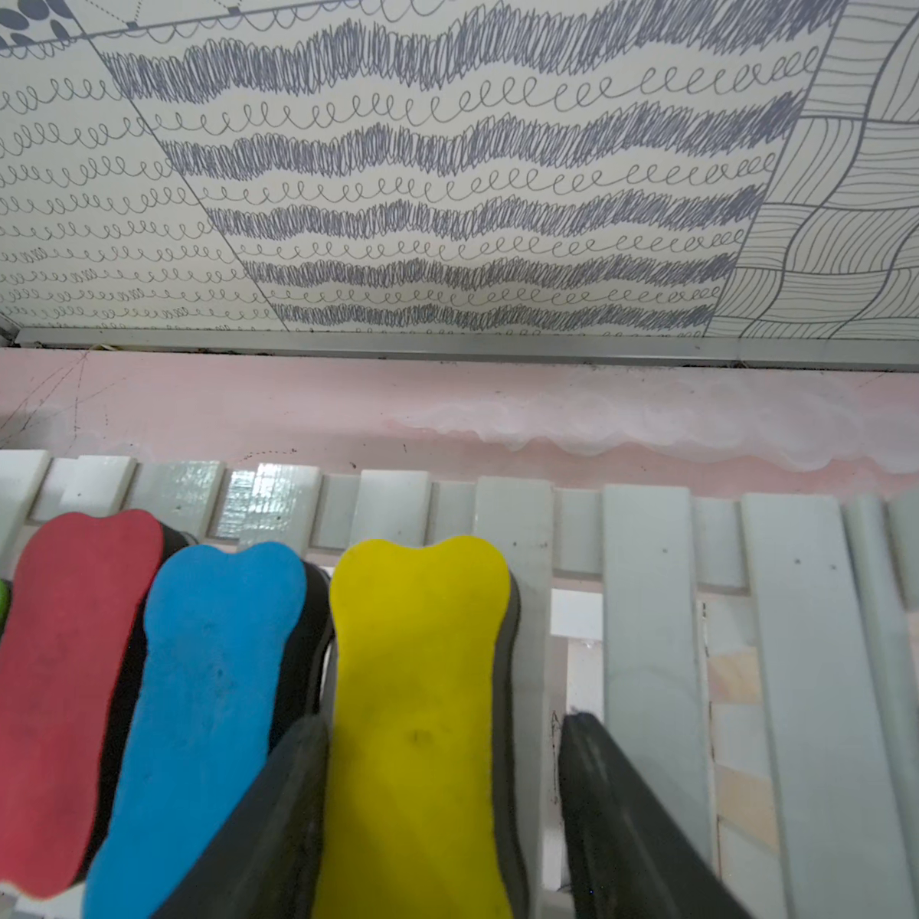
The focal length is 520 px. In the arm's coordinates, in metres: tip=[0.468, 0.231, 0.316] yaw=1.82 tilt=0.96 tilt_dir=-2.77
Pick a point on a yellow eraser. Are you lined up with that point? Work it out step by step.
Yellow eraser: pixel (419, 678)
Spot straight below the gripper: (441, 743)
Error right in the image ≈ -0.003 m
Error up in the image ≈ 0.010 m
Image right, in the arm's axes = (cos(yaw), sin(yaw)) = (cos(1.82), sin(1.82)) = (-0.247, 0.969)
Image up, in the arm's axes = (-sin(yaw), cos(yaw)) = (-0.969, -0.247)
Move = error right · image right + error up · image up = -0.003 · (-0.247, 0.969) + 0.010 · (-0.969, -0.247) = (-0.009, -0.005) m
Target = tip + move = (0.468, 0.231) + (-0.009, -0.005) = (0.459, 0.226) m
Length of the move = √((-0.009)² + (-0.005)²) = 0.010 m
Lined up (within 0.02 m)? 0.010 < 0.02, so yes
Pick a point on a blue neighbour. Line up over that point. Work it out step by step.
Blue neighbour: pixel (205, 699)
Spot straight below the gripper: (441, 743)
Error right in the image ≈ -0.047 m
Error up in the image ≈ 0.007 m
Image right, in the arm's axes = (cos(yaw), sin(yaw)) = (cos(1.82), sin(1.82)) = (-0.247, 0.969)
Image up, in the arm's axes = (-sin(yaw), cos(yaw)) = (-0.969, -0.247)
Move = error right · image right + error up · image up = -0.047 · (-0.247, 0.969) + 0.007 · (-0.969, -0.247) = (0.005, -0.047) m
Target = tip + move = (0.468, 0.231) + (0.005, -0.047) = (0.473, 0.184) m
Length of the move = √(0.005² + (-0.047)²) = 0.047 m
Already lined up (within 0.02 m)? 0.047 ≥ 0.02, so no
